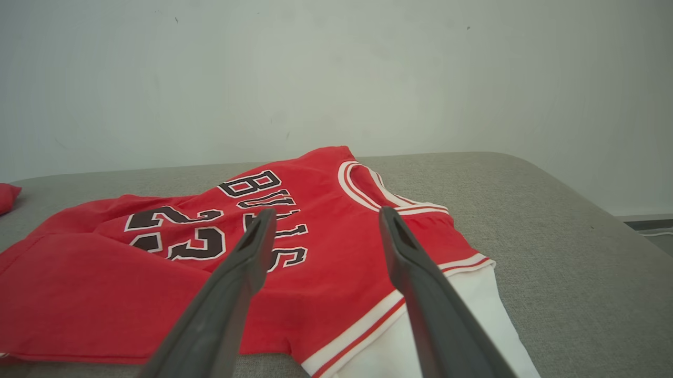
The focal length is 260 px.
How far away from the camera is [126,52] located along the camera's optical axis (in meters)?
0.495

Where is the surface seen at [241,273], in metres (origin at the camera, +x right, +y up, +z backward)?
(-0.029, -0.020, -0.077)

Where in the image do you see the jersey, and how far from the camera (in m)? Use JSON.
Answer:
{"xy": [131, 278], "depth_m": 0.180}

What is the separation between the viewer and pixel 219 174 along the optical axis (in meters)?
0.398

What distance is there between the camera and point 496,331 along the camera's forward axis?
0.560 feet

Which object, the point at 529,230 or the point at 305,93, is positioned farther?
the point at 305,93

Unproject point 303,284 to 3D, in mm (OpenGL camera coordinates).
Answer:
(-26, -58, -194)

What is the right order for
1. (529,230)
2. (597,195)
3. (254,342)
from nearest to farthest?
(254,342)
(529,230)
(597,195)

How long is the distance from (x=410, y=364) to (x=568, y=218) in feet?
0.843

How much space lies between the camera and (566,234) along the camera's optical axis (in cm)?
25.1

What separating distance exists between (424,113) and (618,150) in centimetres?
49.0

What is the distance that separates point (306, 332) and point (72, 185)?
47.2cm

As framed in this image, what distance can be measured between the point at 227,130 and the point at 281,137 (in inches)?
4.78

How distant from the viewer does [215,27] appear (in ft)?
1.552

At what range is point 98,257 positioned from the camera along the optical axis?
7.45 inches

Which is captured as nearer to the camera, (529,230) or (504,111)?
(529,230)

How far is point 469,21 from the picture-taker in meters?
0.462

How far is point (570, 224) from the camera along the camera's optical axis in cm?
26.6
